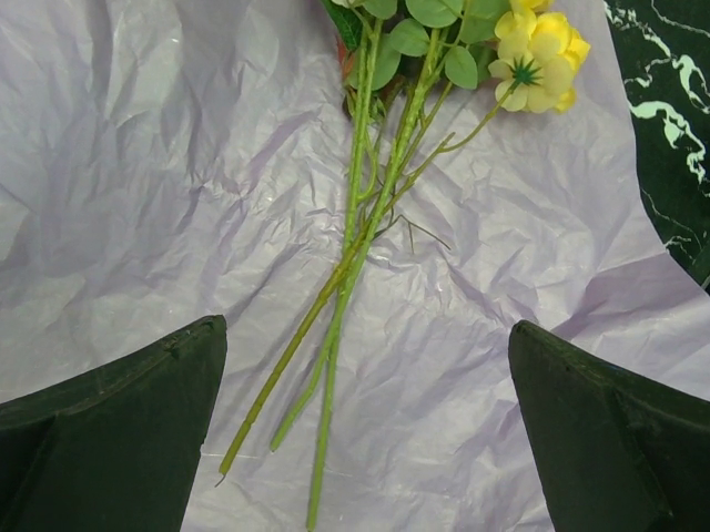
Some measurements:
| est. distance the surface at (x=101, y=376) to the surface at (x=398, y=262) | 243 mm |
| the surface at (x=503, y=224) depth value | 336 mm |
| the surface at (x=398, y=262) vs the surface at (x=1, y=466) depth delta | 263 mm |
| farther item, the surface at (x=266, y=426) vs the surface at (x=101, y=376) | the surface at (x=266, y=426) |
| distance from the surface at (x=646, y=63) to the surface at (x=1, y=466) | 430 mm |
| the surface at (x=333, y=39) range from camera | 317 mm |
